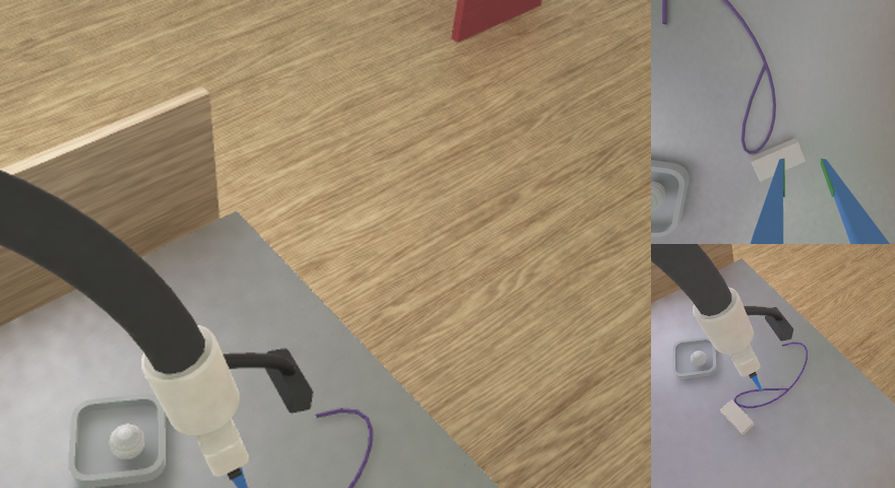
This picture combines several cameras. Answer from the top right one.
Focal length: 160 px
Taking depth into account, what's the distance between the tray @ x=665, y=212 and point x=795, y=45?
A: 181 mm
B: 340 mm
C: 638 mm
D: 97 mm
B

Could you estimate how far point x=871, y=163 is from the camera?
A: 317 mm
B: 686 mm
A

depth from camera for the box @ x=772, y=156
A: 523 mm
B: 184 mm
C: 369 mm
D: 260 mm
D

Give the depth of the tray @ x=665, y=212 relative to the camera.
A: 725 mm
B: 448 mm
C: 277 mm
C

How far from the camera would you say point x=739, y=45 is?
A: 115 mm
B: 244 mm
B

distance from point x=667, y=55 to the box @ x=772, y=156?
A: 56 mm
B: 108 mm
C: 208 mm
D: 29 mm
C

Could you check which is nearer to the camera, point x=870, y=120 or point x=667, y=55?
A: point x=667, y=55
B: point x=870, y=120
A

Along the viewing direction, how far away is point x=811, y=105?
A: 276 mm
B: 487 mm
A

